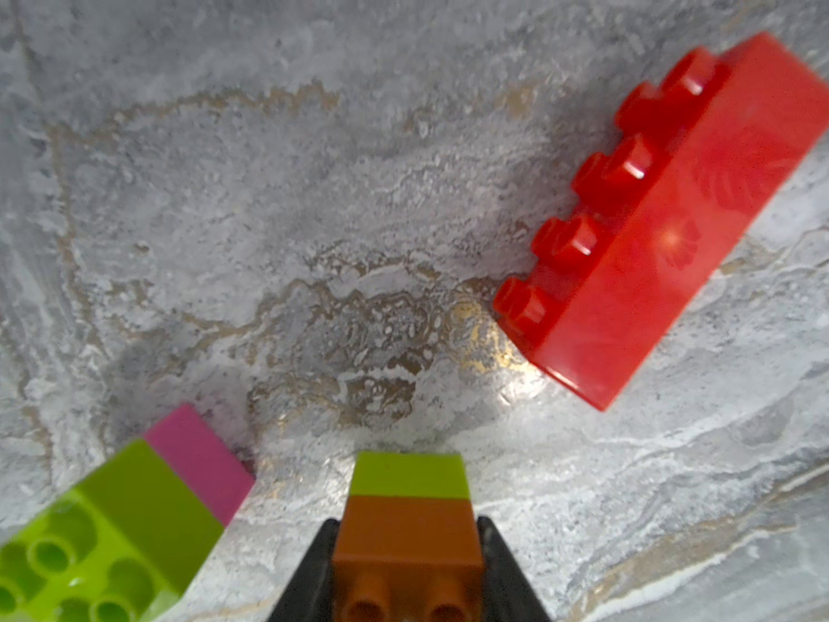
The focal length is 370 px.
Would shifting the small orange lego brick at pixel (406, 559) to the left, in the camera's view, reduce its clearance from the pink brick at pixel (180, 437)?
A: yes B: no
A
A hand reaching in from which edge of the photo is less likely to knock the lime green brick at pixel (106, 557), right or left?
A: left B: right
B
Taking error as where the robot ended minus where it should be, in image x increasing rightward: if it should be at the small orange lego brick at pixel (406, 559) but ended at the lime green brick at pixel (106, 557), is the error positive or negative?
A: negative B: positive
A
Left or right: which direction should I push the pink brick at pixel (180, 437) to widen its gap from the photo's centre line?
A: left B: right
A
